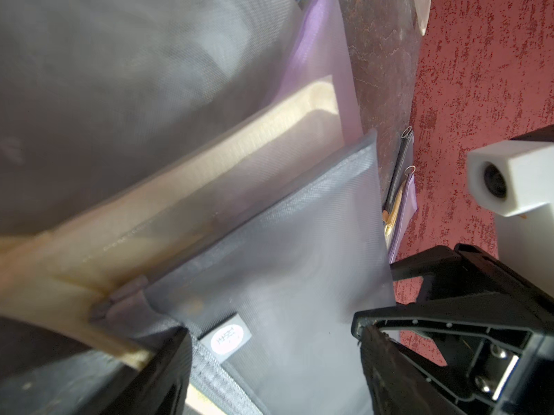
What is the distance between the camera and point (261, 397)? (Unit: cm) Roughly 14.0 cm from the viewpoint.
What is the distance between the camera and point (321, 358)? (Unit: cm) Roughly 16.4 cm from the viewpoint.
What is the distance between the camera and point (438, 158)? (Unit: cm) Roughly 52.2 cm from the viewpoint.
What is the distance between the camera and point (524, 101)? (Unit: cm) Roughly 43.5 cm from the viewpoint.
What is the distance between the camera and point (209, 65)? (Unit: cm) Roughly 8.7 cm from the viewpoint.
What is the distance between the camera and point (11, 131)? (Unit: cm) Roughly 5.3 cm from the viewpoint.
